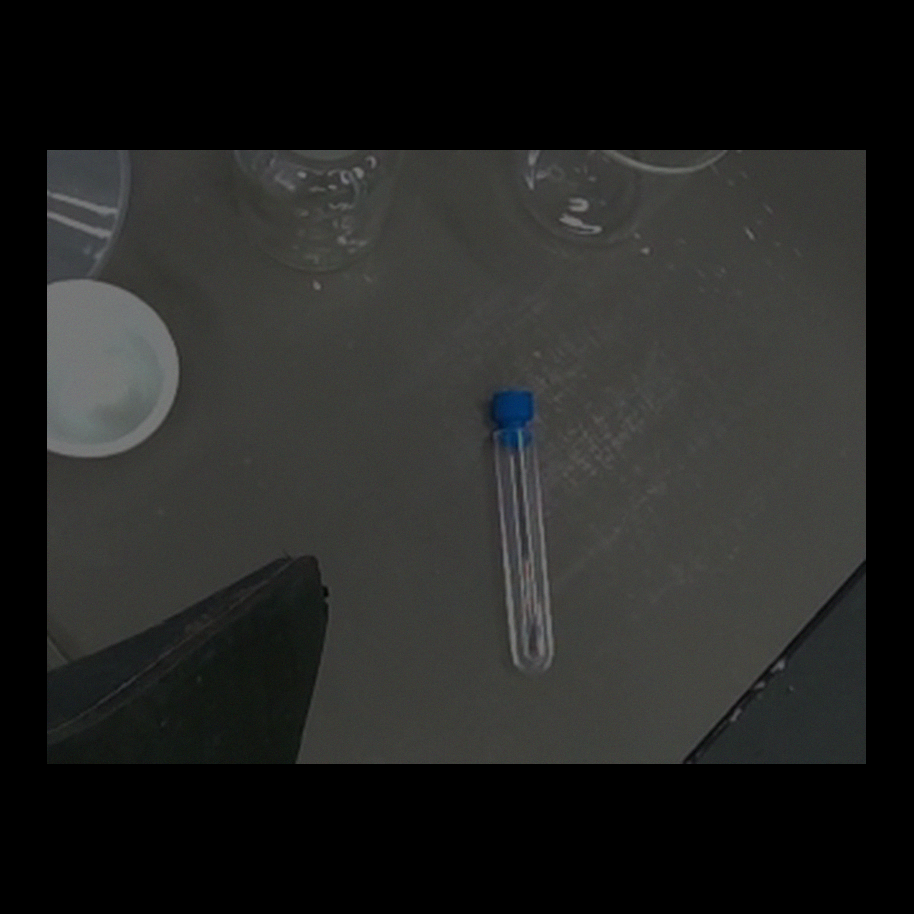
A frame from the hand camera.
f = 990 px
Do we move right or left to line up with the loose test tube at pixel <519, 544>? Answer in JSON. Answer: {"answer": "left"}
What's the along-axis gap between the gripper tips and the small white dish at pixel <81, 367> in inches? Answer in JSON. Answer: {"answer_in": 4.0}
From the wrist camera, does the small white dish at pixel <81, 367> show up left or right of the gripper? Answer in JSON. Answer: {"answer": "left"}
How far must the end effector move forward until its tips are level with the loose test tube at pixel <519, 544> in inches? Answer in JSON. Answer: {"answer_in": 3.9}
